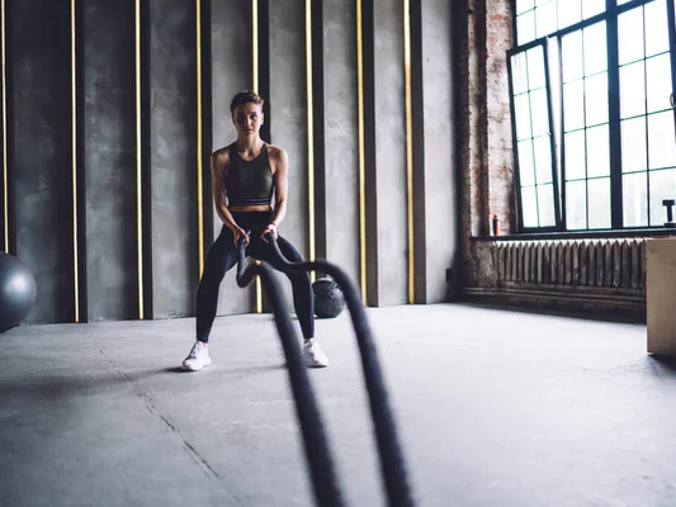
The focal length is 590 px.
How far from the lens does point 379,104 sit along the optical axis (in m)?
6.72

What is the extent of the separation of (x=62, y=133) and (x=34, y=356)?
2.62 m

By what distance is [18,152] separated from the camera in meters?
5.32

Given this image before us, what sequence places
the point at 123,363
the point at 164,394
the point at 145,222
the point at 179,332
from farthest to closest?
1. the point at 145,222
2. the point at 179,332
3. the point at 123,363
4. the point at 164,394

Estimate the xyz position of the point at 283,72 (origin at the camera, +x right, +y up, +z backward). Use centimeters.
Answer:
(-58, 192, -632)

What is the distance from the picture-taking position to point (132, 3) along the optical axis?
18.9 feet

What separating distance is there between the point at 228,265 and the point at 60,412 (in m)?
1.19

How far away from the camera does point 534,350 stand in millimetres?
3628

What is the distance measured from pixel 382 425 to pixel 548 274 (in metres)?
5.44

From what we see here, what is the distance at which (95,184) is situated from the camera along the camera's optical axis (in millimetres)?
5565

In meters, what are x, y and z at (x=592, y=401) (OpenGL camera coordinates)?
(1.02, -0.59, -2.37)

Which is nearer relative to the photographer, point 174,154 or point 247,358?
point 247,358

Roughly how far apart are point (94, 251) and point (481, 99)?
4.66m

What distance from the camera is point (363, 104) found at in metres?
6.76

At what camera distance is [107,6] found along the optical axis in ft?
18.6

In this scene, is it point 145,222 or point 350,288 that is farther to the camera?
point 145,222

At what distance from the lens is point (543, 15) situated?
6.67 metres

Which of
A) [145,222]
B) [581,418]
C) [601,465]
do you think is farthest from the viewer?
[145,222]

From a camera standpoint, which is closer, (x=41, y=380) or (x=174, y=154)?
(x=41, y=380)

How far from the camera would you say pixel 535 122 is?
22.1 ft

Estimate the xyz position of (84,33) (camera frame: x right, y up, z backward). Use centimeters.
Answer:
(-236, 205, -553)

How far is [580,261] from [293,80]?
3.48m

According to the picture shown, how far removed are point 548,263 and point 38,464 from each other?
17.5 feet
